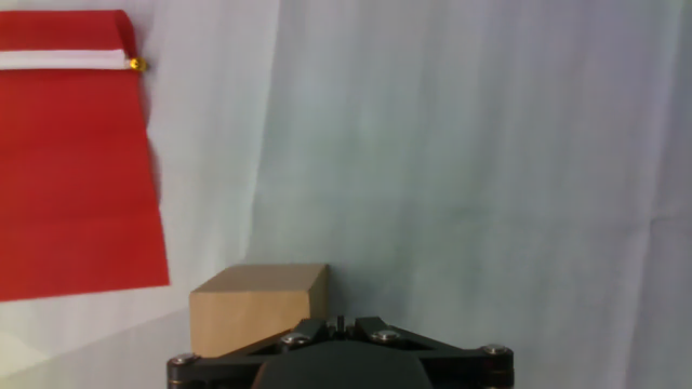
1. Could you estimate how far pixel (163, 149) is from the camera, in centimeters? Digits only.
28.6
